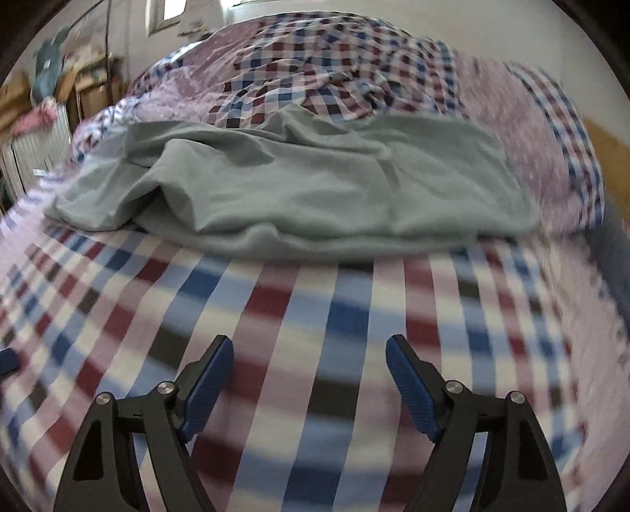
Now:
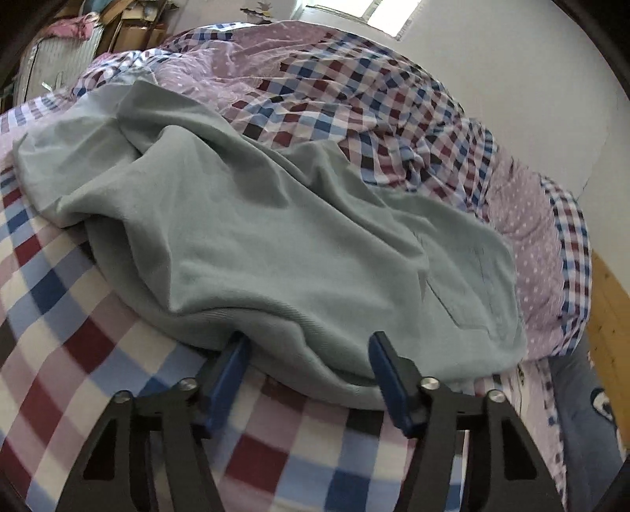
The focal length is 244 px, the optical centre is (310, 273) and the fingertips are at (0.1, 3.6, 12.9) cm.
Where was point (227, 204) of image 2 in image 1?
[227, 171]
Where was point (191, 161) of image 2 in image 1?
[192, 156]
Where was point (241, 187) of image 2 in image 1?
[234, 160]
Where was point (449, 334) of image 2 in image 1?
[436, 205]
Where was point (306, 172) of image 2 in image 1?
[280, 133]
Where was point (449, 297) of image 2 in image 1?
[431, 179]
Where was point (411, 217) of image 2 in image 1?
[381, 134]
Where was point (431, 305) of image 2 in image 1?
[413, 187]
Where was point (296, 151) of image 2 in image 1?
[268, 122]
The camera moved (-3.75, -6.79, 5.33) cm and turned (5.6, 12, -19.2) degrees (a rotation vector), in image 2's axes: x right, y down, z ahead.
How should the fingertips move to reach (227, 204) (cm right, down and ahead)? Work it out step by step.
Match in image 1: (227, 171)
Lens distortion: too large to triangulate
Depth ≈ 17.6 cm
Right of the camera ≈ -6.4 cm
Down from the camera ≈ -5.4 cm
From the fingertips = (right, down, depth) - fingertips = (-6.4, -5.4, 17.6) - (0.1, 3.6, 12.9) = (-6.5, -9.0, 4.7) cm
Between the fingers? no
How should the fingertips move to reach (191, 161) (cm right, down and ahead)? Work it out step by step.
Match in image 1: (192, 156)
Lens distortion: too large to triangulate
Depth ≈ 14.1 cm
Right of the camera ≈ -8.2 cm
Down from the camera ≈ -7.8 cm
From the fingertips = (right, down, depth) - fingertips = (-8.2, -7.8, 14.1) - (0.1, 3.6, 12.9) = (-8.3, -11.4, 1.2) cm
Between the fingers? no
